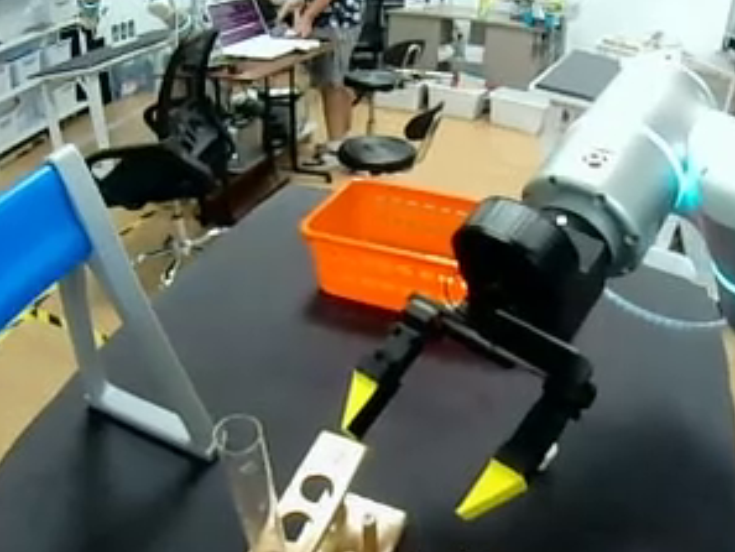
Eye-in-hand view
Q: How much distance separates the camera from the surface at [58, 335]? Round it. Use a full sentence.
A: The camera depth at the surface at [58, 335] is 69 inches.
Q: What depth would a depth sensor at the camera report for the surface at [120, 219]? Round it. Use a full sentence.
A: The camera sees the surface at [120, 219] at a depth of 98 inches.
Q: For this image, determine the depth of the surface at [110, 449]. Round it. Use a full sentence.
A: In camera coordinates, the surface at [110, 449] has a depth of 17 inches.
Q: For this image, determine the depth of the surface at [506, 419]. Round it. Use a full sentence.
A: The range from the camera to the surface at [506, 419] is 18 inches.
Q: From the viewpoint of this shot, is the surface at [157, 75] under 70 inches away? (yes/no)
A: No
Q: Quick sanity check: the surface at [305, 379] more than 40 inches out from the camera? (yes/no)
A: No
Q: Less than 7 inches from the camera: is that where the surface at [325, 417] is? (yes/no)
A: No
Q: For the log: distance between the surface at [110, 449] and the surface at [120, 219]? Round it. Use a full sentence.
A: The direct distance between the surface at [110, 449] and the surface at [120, 219] works out to 92 inches.
